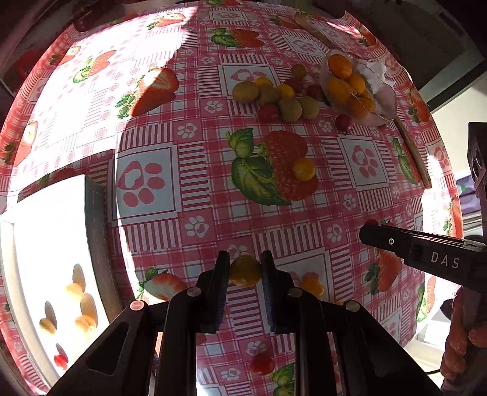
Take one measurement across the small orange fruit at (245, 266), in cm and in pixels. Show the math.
Physical size ≈ 2.3 cm
Endpoints: (245, 254), (245, 287)
Size in the image = 287 − 254 = 33 px
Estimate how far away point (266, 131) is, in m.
0.180
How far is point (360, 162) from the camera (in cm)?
19.5
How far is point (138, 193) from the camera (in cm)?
14.8
